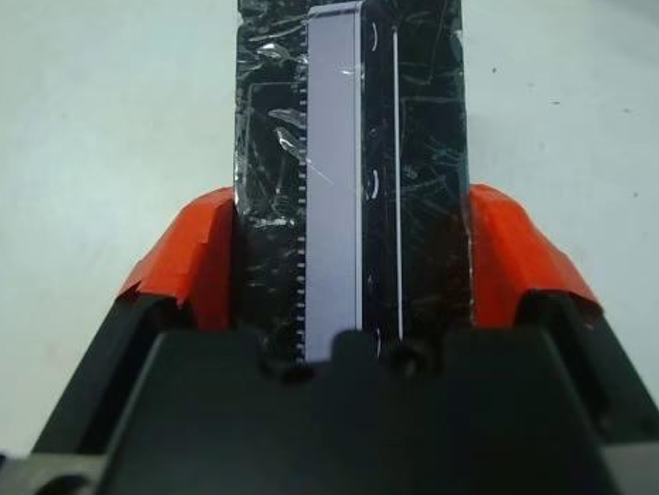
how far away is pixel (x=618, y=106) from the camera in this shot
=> ~19.6 cm
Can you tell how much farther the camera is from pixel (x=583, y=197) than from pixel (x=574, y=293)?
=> ~9.1 cm
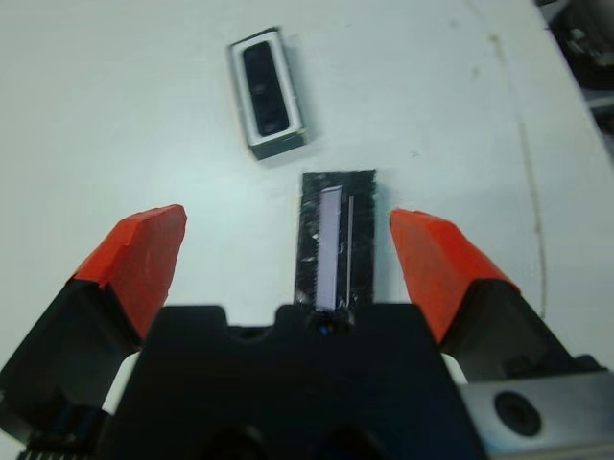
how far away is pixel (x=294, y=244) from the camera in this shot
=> ~23.6 cm
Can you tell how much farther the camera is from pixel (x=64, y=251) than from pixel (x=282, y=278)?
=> ~7.0 cm
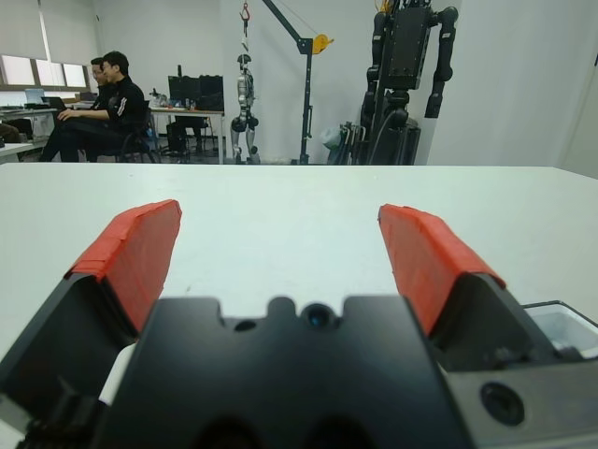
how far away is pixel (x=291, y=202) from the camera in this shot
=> ~47.4 cm
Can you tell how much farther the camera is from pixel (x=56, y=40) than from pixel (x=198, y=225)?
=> ~326.7 cm
